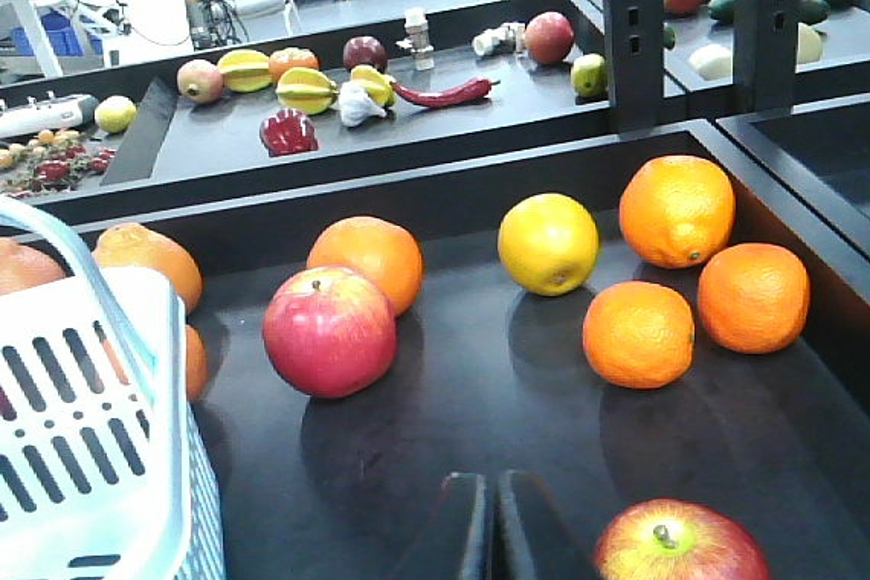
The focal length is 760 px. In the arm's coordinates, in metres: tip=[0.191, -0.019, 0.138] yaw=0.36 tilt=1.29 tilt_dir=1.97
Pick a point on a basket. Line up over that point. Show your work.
Basket: pixel (170, 458)
Going straight down, the gripper lands: below the picture
Error right in the picture ≈ -0.129 m
Error up in the picture ≈ 0.126 m
Picture right, in the arm's axes = (cos(yaw), sin(yaw)) = (cos(0.36), sin(0.36)) = (0.936, 0.352)
Picture up, in the arm's axes = (-sin(yaw), cos(yaw)) = (-0.352, 0.936)
Move = error right * picture right + error up * picture up = -0.129 * (0.936, 0.352) + 0.126 * (-0.352, 0.936) = (-0.165, 0.073) m
New position = tip + move = (0.191, -0.019) + (-0.165, 0.073) = (0.026, 0.054) m
Distance to move = sqrt((-0.165)^2 + 0.073^2) = 0.180 m
Already lined up (within 0.02 m)? 0.180 >= 0.02, so no
